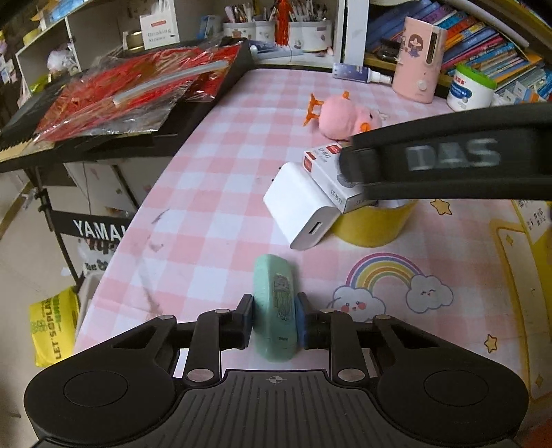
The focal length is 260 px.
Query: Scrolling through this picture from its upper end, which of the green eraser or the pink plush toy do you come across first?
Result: the pink plush toy
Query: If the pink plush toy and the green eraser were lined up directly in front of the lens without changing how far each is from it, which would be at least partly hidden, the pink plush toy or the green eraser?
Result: the pink plush toy
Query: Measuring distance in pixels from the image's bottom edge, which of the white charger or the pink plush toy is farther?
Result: the pink plush toy
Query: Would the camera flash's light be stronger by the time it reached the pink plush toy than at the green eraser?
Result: no
